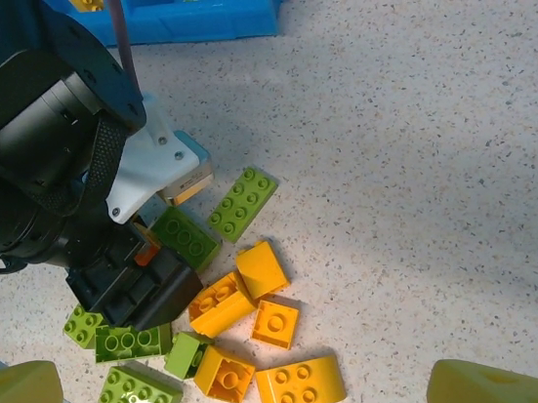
Operator: What does the arm have to do, in the gripper's frame, to bring its fingertips to the green brick at column 148, row 402?
Robot: left: 7.3 cm, then down: 18.0 cm, then forward: 14.6 cm
Operator: In the direction the fingers point, how far is the orange lego at column 309, row 384 ahead of the jaws?
Robot: 12.8 cm
Operator: How much lateral travel brings the tool tip in line with the orange lego at column 309, row 384?
Robot: right: 4.8 cm
